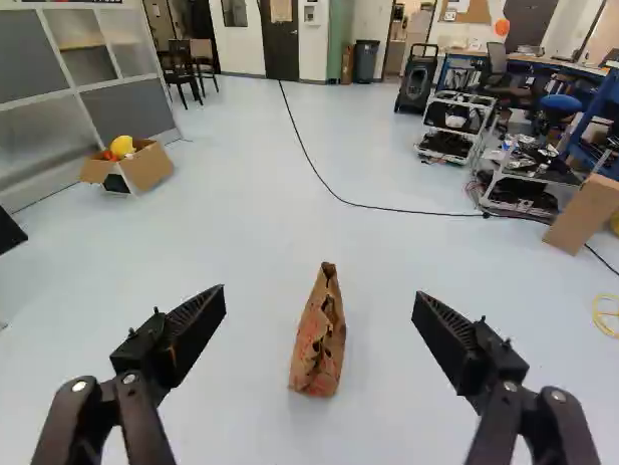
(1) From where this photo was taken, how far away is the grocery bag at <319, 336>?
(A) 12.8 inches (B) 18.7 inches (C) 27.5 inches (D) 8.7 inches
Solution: (C) 27.5 inches
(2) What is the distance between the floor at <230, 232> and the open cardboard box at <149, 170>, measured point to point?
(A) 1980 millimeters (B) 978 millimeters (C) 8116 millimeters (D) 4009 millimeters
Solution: (B) 978 millimeters
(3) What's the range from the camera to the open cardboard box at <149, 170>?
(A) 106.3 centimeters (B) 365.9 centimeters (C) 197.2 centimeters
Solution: (C) 197.2 centimeters
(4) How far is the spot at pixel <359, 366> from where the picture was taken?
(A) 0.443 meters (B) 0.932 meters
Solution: (B) 0.932 meters
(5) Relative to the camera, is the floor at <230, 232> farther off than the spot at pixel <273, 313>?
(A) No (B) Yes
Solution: (B) Yes
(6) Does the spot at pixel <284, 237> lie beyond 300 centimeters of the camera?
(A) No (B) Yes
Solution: (A) No
